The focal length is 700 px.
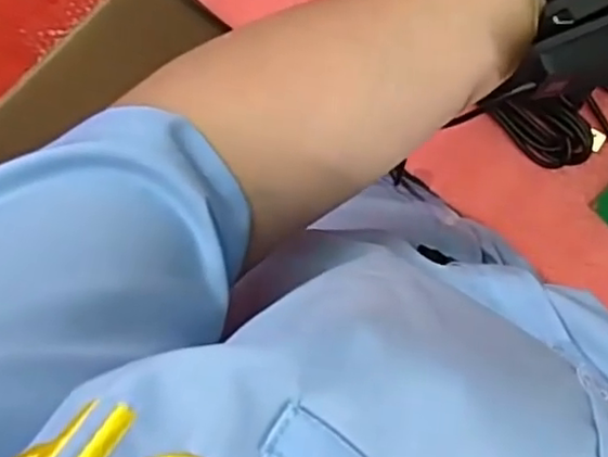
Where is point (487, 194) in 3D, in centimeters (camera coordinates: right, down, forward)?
(12.3, -2.3, 45.7)

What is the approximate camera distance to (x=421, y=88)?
1.003 ft

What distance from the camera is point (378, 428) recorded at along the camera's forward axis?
0.162 m

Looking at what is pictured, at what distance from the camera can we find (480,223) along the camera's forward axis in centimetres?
46.3

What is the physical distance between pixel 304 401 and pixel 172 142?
142mm

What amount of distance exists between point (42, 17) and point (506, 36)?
1.932 feet

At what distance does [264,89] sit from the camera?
282mm

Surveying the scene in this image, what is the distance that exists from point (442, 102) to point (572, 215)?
175 mm

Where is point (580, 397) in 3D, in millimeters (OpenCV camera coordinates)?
(81, 49, 204)

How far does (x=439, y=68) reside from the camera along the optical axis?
0.304 metres

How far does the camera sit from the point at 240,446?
5.80 inches

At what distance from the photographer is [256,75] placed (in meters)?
0.283

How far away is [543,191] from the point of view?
17.51 inches

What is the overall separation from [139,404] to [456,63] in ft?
0.714

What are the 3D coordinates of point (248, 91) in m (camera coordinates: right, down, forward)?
(-0.021, -0.056, 0.281)

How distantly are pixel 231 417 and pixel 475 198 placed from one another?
34.2cm

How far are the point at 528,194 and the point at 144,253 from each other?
28.7cm

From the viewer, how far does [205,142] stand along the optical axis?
27.9 cm
